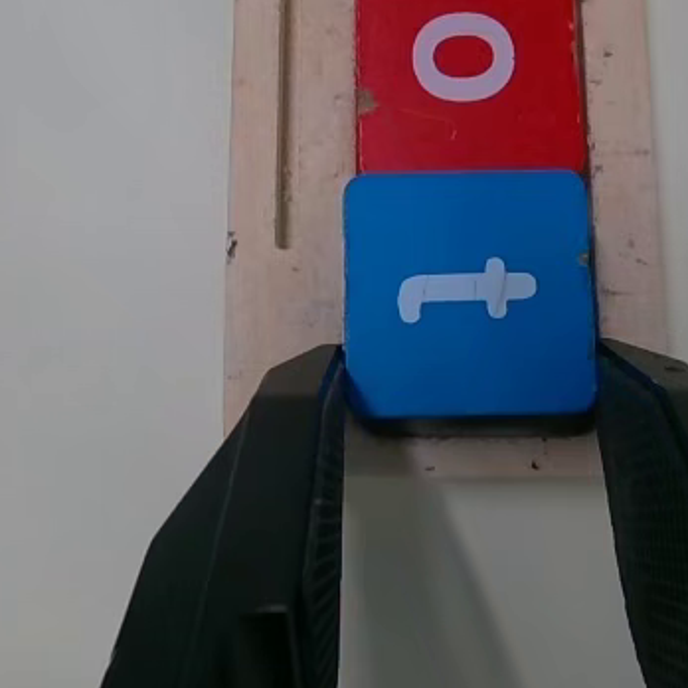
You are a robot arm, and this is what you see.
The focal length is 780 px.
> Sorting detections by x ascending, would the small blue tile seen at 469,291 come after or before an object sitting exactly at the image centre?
after
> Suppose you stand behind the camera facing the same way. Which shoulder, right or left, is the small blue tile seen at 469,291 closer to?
right
